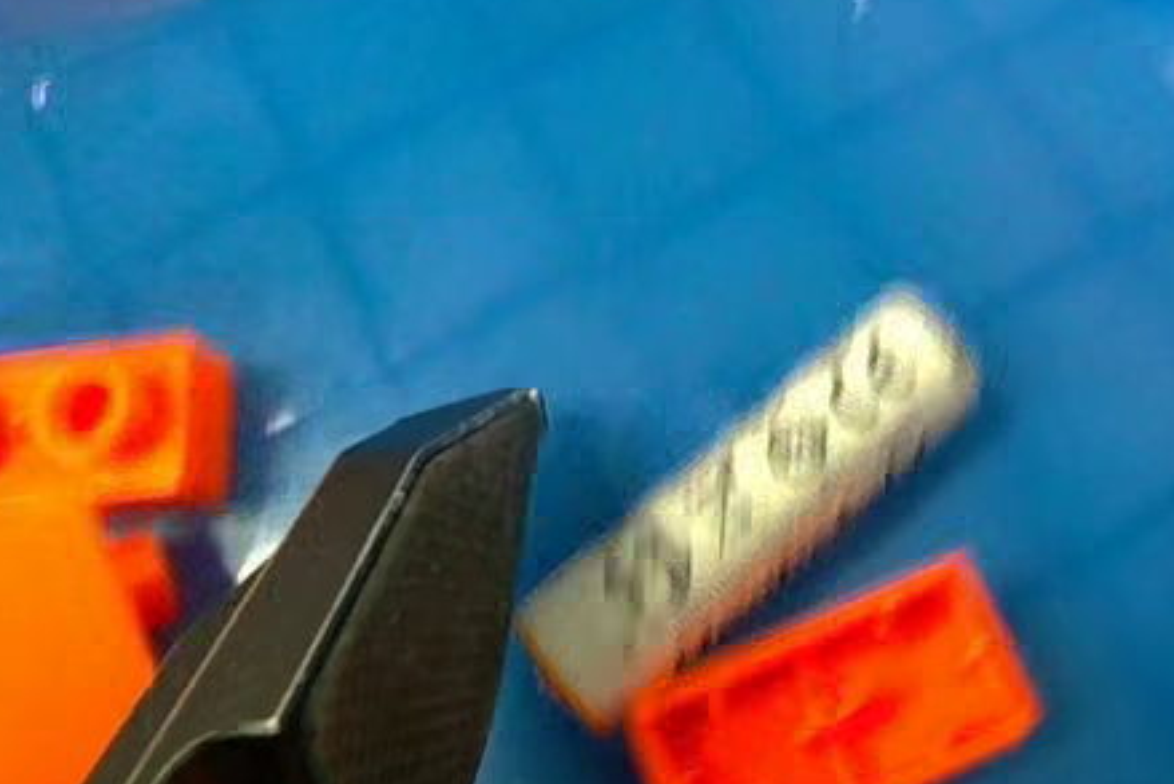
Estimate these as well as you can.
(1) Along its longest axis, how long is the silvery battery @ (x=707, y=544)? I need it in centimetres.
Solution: It's about 5 centimetres long.
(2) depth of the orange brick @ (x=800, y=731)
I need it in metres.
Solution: It's about 0.10 metres away.
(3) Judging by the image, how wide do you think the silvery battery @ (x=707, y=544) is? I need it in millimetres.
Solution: I'd put it at 14 millimetres.
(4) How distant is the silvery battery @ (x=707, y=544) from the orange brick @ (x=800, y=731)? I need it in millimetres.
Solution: It's about 19 millimetres.
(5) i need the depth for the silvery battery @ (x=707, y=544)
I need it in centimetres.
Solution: 10 centimetres, roughly.
